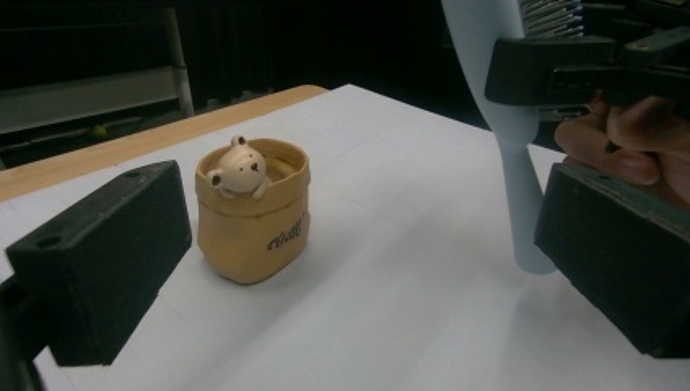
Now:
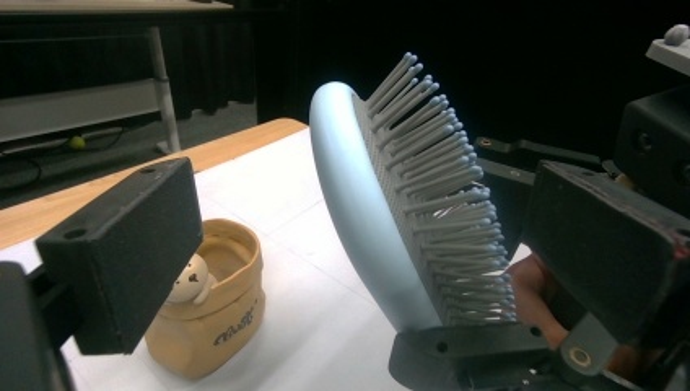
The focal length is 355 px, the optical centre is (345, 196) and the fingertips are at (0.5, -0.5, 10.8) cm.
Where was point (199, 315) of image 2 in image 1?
[256, 212]
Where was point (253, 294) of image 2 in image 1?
[301, 205]
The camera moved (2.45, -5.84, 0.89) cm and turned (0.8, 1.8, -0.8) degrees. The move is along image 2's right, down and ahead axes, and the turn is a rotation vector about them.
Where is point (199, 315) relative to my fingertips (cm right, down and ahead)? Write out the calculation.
Same point in image 1: (256, 212)
Lens distortion: small
With the camera's turn undone = (256, 212) rotated by (-0.8, -1.8, 0.8) degrees = (244, 216)
Disparity in y = 216 - 315 = -99 px
Pixels from centre = 216 - 196 = 20 px
Depth = (focal length * move down - pixels from centre * move ahead) / disparity = (355 * (-5.84) - 20 * 0.89) / (-99) = (-2073.2 - 17.8) / (-99) = -2091 / (-99) = 21.1 cm
Right of the camera = (x - centre x) * depth / focal length = (199 - 345) * 21.1 / 355 = -8.7 cm
Down from the camera = (y - centre y) * depth / focal length = (315 - 196) * 21.1 / 355 = 7.1 cm
Offset = (right, down, depth) - fingertips = (-8.7, 7.1, 21.1) - (0.5, -0.5, 10.8) = (-9.2, 7.6, 10.3) cm
Would closing now pinch that exact spot? no
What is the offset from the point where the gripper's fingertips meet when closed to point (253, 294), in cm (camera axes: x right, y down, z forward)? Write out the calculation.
Same point in image 1: (301, 205)
Lens distortion: small
With the camera's turn undone = (301, 205) rotated by (-0.8, -1.8, 0.8) degrees = (289, 209)
Disparity in y = 209 - 294 = -85 px
Pixels from centre = 209 - 196 = 13 px
Depth = (focal length * move down - pixels from centre * move ahead) / disparity = (355 * (-5.84) - 13 * 0.89) / (-85) = (-2073.2 - 11.57) / (-85) = -2084.77 / (-85) = 24.5 cm
Right of the camera = (x - centre x) * depth / focal length = (253 - 345) * 24.5 / 355 = -6.3 cm
Down from the camera = (y - centre y) * depth / focal length = (294 - 196) * 24.5 / 355 = 6.8 cm
Offset = (right, down, depth) - fingertips = (-6.3, 6.8, 24.5) - (0.5, -0.5, 10.8) = (-6.8, 7.3, 13.7) cm
Would closing now pinch that exact spot? no
